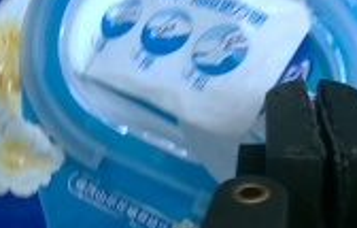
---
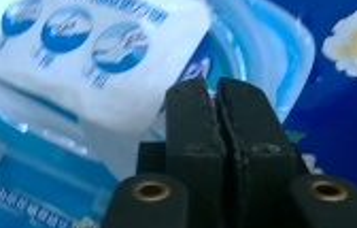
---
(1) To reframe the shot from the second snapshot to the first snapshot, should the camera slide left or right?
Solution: Left.
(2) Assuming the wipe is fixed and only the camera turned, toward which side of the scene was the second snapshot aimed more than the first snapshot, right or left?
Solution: Right.
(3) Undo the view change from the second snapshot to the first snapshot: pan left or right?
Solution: Right.
